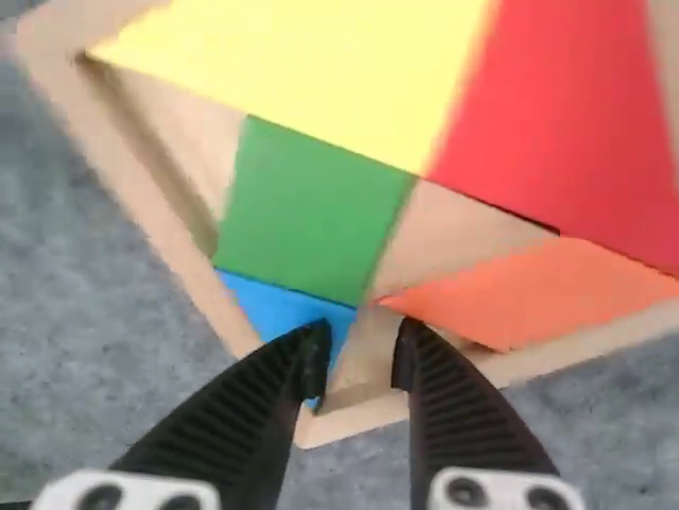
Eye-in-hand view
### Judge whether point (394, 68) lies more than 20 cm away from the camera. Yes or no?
no

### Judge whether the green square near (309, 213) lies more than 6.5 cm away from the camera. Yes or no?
yes

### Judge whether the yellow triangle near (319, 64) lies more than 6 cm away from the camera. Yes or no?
yes

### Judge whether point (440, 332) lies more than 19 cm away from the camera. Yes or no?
no

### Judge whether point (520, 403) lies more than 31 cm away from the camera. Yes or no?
no

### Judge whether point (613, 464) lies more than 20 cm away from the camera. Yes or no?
no

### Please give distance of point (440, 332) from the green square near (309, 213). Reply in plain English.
Going straight from point (440, 332) to the green square near (309, 213) covers 4.9 cm.

